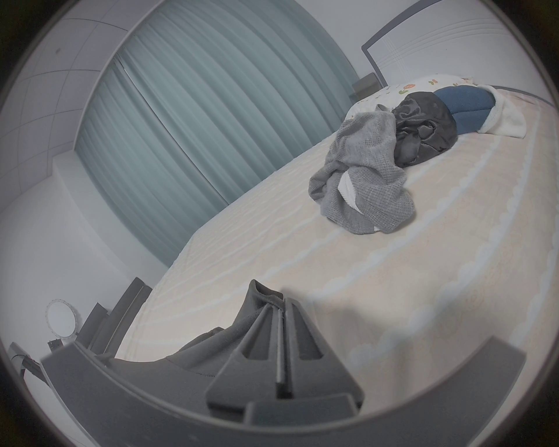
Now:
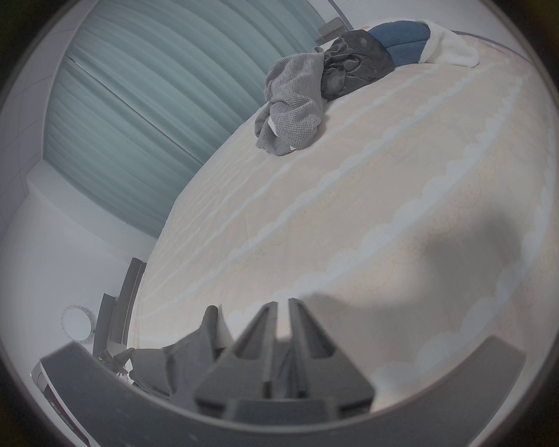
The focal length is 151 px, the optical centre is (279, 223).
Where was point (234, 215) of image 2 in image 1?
hidden
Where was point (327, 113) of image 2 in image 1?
[406, 187]
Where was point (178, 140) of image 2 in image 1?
[208, 175]
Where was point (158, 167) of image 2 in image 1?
[183, 196]
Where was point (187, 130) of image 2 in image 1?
[218, 167]
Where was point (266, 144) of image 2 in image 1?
[339, 215]
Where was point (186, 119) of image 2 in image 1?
[219, 157]
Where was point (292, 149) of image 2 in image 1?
[375, 230]
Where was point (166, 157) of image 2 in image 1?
[192, 189]
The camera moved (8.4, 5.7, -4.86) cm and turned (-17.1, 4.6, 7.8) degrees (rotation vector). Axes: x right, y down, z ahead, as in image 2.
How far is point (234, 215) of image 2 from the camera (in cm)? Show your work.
In image 1: hidden, so can't triangulate
Estimated depth ≈ 23.5 cm
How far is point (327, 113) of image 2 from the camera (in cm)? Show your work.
In image 1: (406, 187)
Lens distortion: too large to triangulate
Estimated depth ≈ 22.1 cm
